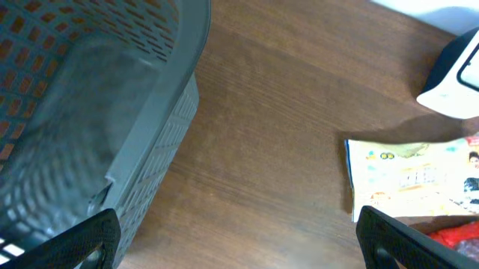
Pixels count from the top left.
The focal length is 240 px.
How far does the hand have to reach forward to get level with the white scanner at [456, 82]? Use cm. About 28.7 centimetres.
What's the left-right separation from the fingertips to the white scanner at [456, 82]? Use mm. 323 millimetres to the right.
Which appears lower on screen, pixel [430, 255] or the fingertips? Pixel [430, 255].
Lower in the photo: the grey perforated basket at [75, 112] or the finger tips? The finger tips.
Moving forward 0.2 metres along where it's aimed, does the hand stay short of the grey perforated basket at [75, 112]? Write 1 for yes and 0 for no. 1
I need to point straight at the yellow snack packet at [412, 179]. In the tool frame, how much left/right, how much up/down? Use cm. 27.4 centimetres to the right, 16.1 centimetres down.
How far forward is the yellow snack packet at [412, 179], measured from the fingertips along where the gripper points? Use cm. About 24.4 centimetres.
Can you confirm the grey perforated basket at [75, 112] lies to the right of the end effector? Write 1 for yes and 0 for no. 0
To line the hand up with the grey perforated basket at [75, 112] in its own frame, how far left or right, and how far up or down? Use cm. 27.4 centimetres to the left, 6.9 centimetres down.
